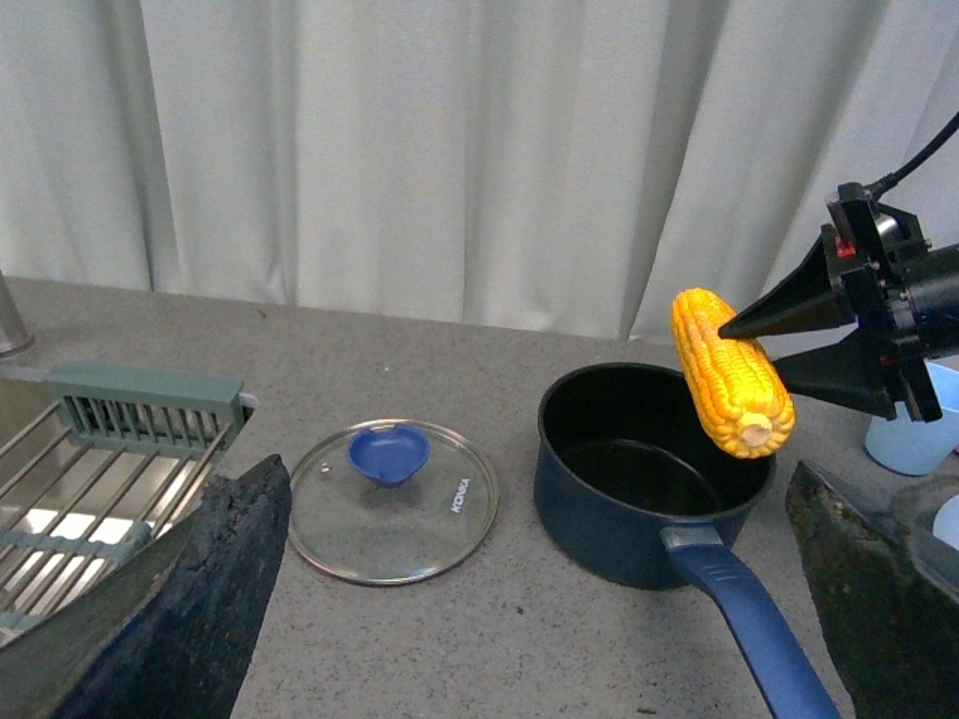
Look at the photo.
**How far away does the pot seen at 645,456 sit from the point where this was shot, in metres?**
0.532 metres.

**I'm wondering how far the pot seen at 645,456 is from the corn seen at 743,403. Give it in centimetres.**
23.1 centimetres.

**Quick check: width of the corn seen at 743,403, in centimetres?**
4.5 centimetres.

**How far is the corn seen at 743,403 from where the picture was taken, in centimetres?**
30.8 centimetres.

